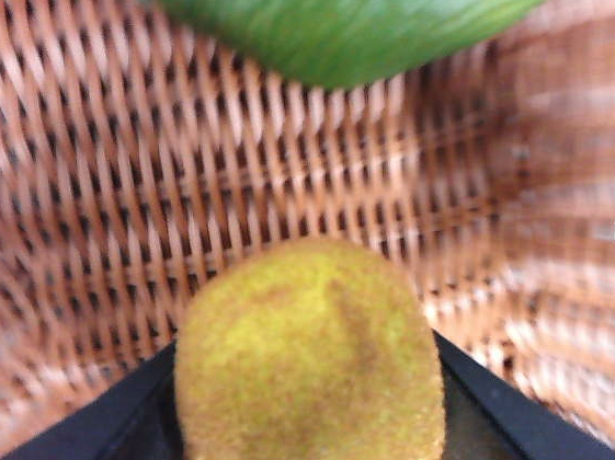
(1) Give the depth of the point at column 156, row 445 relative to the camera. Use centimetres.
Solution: 9.3 cm
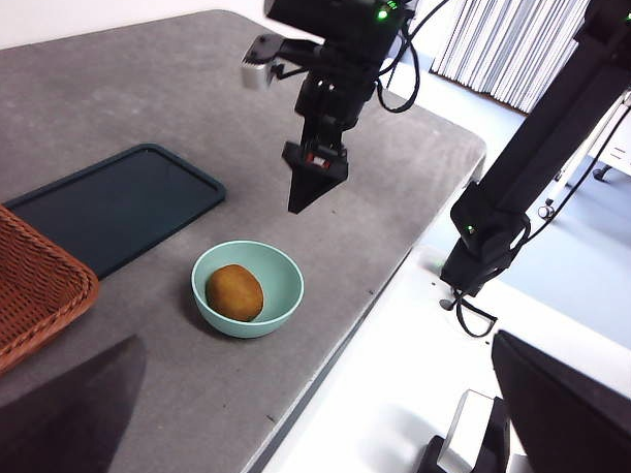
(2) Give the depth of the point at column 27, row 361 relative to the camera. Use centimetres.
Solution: 43.7 cm
